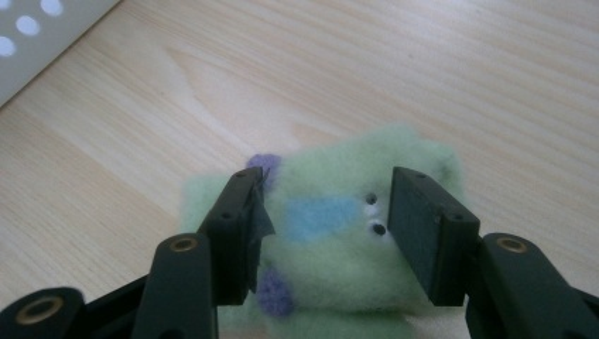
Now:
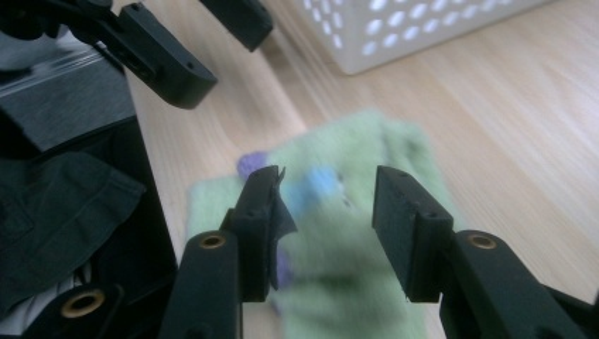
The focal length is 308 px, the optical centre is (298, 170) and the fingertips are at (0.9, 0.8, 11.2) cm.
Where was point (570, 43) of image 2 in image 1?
[194, 6]
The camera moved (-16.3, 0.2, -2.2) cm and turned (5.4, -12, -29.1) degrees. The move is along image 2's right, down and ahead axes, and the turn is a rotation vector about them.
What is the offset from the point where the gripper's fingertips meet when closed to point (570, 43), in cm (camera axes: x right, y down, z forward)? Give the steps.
In image 1: (194, 6)
Lens distortion: small
Without the rotation = (194, 6) rotated by (-5.4, 12, 29.1) degrees = (341, 31)
Shift in x = 341 - 570 = -229 px
Pixels from centre = 341 - 298 = 43 px
Depth = (focal length * move right - pixels from centre * move ahead) / shift = (308 * (-16.3) - 43 * (-2.2)) / (-229) = (-5020.4 - (-94.6)) / (-229) = -4925.8 / (-229) = 21.5 cm
Right of the camera: about 19.2 cm
Down from the camera: about -9.0 cm
Offset = (right, down, depth) - fingertips = (19.2, -9.0, 21.5) - (0.9, 0.8, 11.2) = (18.3, -9.8, 10.3) cm
Would the fingertips close on that exact spot? no
